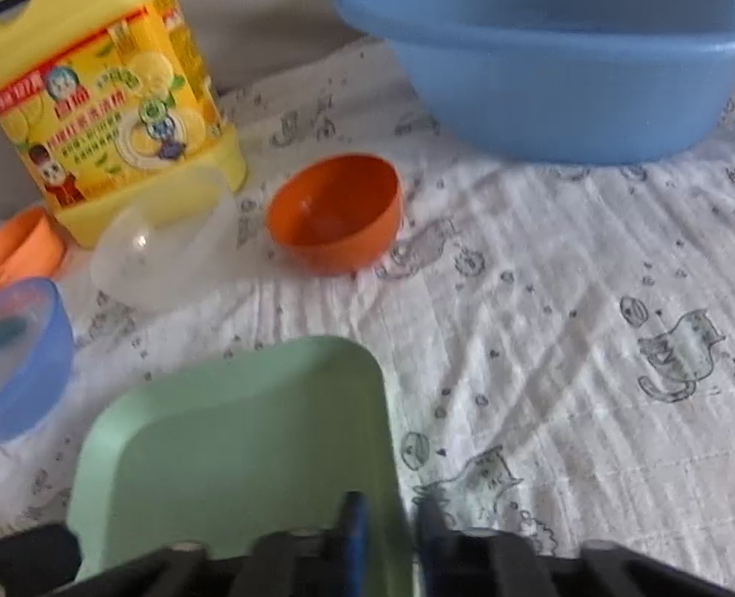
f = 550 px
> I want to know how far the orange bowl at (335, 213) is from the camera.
Around 28.0 centimetres.
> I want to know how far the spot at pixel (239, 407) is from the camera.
Around 20.1 centimetres.
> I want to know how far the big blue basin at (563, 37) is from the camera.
Around 19.5 centimetres.
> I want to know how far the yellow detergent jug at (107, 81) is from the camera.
Around 28.9 centimetres.
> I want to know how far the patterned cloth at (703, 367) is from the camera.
Around 17.5 centimetres.
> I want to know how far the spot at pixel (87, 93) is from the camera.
Around 29.2 centimetres.
